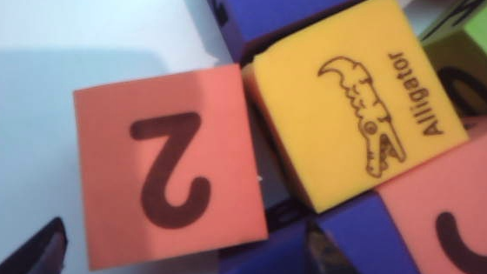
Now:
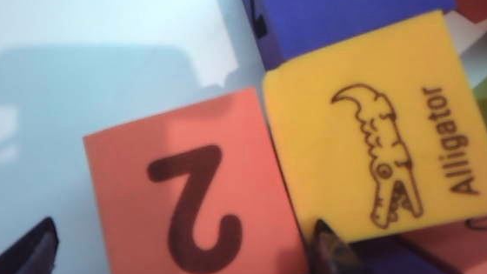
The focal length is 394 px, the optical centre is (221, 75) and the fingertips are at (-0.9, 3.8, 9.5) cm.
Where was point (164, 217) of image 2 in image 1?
[140, 174]
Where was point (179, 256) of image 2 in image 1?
[151, 210]
